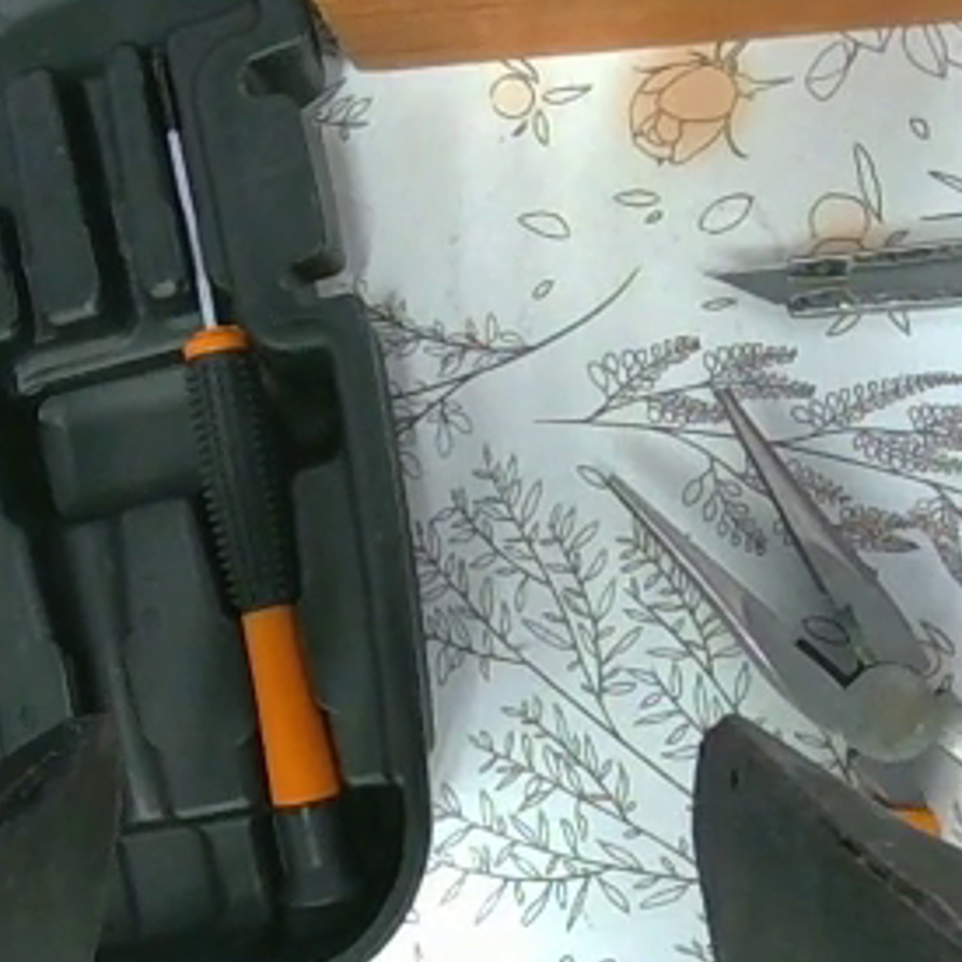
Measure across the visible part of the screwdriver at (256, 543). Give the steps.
Actual size ≈ 13.0 cm
Opposite edges: (177, 130), (326, 910)
Size in pixels = √((326 - 177)² + (910 - 130)²) = 794 px
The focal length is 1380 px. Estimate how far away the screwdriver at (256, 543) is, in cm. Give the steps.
Distance = focal length × actual size / size in pixels = 1380 × 13.0 / 794 = 22.6 cm
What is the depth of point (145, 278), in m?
0.226
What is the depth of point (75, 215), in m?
0.227
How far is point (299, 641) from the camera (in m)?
0.222
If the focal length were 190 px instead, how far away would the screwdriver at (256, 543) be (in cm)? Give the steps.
Distance = focal length × actual size / size in pixels = 190 × 13.0 / 794 = 3.1 cm
